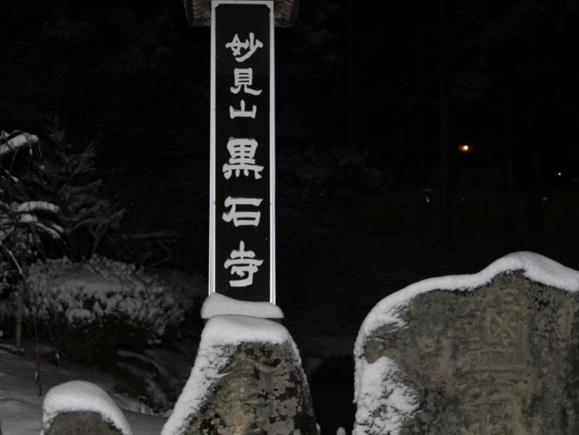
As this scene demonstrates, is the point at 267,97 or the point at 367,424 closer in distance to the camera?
the point at 367,424

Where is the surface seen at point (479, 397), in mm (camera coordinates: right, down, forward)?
(1325, 1258, 5368)

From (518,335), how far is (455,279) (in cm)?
60

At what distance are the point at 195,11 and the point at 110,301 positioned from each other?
189 inches

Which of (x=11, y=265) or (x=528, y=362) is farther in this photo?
(x=11, y=265)

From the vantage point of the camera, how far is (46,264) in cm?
1036

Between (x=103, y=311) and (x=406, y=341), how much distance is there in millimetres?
6480

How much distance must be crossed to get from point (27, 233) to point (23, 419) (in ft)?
8.98

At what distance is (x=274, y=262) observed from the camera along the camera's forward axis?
290 inches

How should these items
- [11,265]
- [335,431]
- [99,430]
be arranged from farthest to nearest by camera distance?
1. [335,431]
2. [11,265]
3. [99,430]

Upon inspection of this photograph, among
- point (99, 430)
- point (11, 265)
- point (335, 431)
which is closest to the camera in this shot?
point (99, 430)

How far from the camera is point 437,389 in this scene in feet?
17.6

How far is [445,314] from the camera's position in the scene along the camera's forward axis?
537 cm

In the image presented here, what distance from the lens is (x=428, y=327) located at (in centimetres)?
534

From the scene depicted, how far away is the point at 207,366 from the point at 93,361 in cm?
692

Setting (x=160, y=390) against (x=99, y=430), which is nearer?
(x=99, y=430)

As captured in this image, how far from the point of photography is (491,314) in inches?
213

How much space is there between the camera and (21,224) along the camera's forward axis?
304 inches

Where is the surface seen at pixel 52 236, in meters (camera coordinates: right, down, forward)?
(-2.65, 0.21, 8.46)

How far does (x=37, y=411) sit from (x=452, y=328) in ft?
11.4

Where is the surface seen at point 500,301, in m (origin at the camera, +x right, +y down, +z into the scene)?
(1.49, 0.59, 5.44)

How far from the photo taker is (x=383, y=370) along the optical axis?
5.31 meters

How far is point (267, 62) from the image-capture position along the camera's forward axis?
7.41m
